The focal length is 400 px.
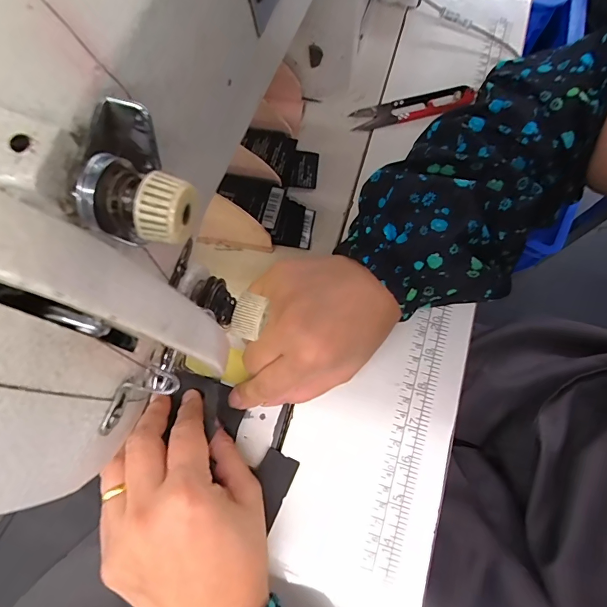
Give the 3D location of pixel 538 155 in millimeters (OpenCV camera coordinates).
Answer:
(156, -98, 263)

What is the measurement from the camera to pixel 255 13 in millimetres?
138

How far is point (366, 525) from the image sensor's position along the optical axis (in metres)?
0.260

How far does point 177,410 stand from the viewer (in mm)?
270

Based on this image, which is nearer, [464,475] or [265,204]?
[265,204]

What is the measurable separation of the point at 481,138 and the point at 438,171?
33 mm

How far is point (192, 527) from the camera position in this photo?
0.201 metres

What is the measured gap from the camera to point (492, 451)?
0.418 meters

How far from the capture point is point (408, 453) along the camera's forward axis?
10.68 inches

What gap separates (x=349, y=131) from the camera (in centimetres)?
34.7

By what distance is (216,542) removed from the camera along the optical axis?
207mm

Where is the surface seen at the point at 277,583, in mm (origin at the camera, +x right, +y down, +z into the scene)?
(-17, 177, 251)

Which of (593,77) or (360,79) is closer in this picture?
(593,77)

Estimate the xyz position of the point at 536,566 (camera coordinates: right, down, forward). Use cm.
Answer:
(18.9, 21.4, 32.3)

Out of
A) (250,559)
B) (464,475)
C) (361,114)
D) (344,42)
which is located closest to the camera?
(250,559)

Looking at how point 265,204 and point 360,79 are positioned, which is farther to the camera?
point 360,79

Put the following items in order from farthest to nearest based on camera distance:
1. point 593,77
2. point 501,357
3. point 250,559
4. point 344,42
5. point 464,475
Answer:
point 501,357
point 464,475
point 344,42
point 593,77
point 250,559

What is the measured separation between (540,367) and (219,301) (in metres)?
0.405

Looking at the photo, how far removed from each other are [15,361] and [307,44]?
306mm

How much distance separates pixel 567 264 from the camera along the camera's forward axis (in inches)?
43.58

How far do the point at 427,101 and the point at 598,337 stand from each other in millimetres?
335

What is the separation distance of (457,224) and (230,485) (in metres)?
0.208

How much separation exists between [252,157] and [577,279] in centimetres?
117.4
